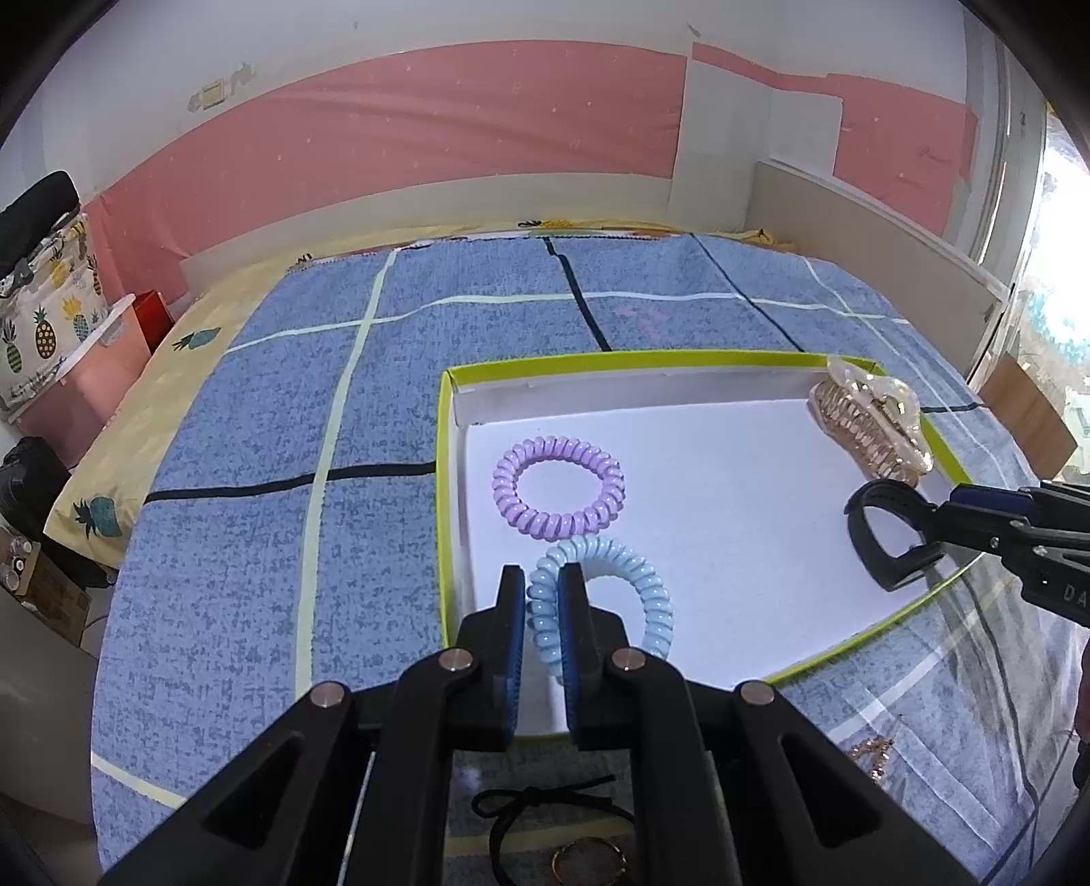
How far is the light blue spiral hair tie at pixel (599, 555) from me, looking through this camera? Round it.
around 0.15 m
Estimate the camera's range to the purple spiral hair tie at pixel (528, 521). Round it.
around 0.16 m
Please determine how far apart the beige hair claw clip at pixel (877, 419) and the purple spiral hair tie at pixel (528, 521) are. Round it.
around 0.19 m
